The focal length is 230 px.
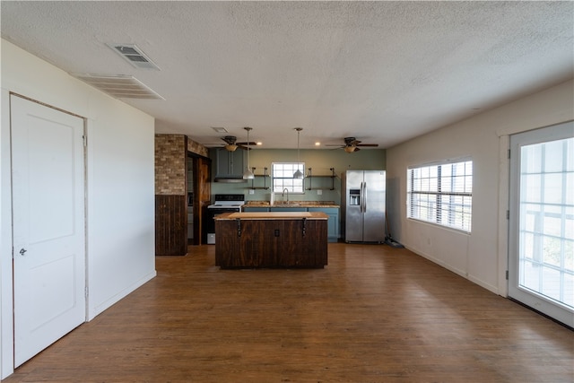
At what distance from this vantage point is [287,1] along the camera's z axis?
1273 mm

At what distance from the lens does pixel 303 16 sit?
1.38 meters

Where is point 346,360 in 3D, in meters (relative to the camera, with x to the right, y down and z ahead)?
(0.47, 1.32, 1.84)

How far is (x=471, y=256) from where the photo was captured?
3.38 metres

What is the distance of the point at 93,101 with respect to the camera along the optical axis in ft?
7.96

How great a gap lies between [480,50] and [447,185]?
2.81 metres

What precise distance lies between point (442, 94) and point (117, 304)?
4341mm

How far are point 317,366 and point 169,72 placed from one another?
270 cm

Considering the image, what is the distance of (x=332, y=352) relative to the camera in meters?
1.92

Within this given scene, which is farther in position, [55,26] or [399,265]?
[399,265]

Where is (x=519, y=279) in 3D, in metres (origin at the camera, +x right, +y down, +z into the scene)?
(2.69, 1.02, 2.71)

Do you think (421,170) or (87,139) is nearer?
(87,139)

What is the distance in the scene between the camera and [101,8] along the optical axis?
1.34 m

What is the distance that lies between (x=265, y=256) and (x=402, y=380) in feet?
8.30

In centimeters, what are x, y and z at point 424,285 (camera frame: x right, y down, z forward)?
(189, 129, 322)

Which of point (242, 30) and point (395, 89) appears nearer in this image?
point (242, 30)

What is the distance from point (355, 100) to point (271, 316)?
257cm

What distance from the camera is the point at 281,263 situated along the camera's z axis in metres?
3.88

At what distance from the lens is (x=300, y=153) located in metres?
6.33

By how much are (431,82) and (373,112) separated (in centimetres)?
97

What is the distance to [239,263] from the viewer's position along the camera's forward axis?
386 cm

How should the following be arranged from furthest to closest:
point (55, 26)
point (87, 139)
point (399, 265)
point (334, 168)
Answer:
point (334, 168) → point (399, 265) → point (87, 139) → point (55, 26)

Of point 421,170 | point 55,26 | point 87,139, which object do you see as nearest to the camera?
point 55,26
